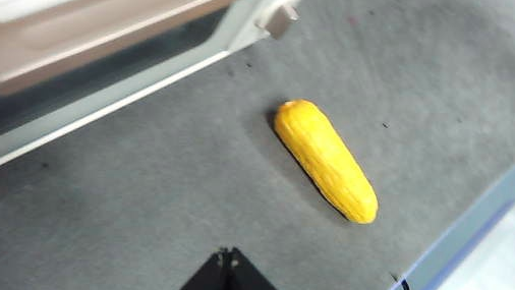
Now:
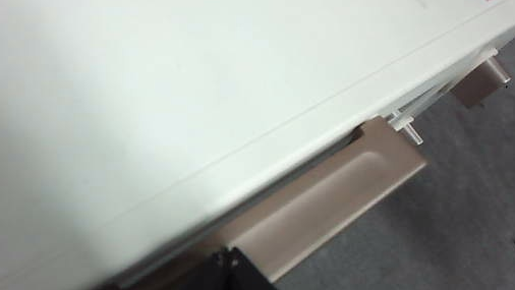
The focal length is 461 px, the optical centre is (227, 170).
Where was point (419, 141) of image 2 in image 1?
[295, 17]
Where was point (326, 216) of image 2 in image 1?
[167, 1]
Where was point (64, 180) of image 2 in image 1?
out of view
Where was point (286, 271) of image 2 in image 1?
[130, 30]
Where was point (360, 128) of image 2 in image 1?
out of view
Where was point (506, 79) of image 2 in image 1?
out of view
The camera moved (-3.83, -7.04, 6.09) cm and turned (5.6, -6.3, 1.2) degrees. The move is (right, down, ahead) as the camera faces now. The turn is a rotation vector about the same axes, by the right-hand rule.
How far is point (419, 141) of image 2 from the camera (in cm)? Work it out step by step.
In image 1: (295, 17)
Lens distortion: small
With the camera's turn undone = (295, 17) rotated by (-5.6, 6.3, -1.2) degrees = (342, 61)
Disparity in y = 61 − 141 = -80 px
Pixels from centre = 61 − 170 = -109 px
Depth = (focal length × move down − pixels from centre × move ahead) ÷ disparity = (461 × (-7.04) − (-109) × 6.09) ÷ (-80) = (-3245.44 − (-663.81)) ÷ (-80) = -2581.63 ÷ (-80) = 32.3 cm
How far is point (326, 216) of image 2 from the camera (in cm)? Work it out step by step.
In image 1: (167, 1)
Lens distortion: small
With the camera's turn undone = (167, 1) rotated by (-5.6, 6.3, -1.2) degrees = (216, 52)
Disparity in y = 52 − 216 = -164 px
Pixels from centre = 52 − 170 = -118 px
Depth = (focal length × move down − pixels from centre × move ahead) ÷ disparity = (461 × (-7.04) − (-118) × 6.09) ÷ (-164) = (-3245.44 − (-718.62)) ÷ (-164) = -2526.82 ÷ (-164) = 15.4 cm
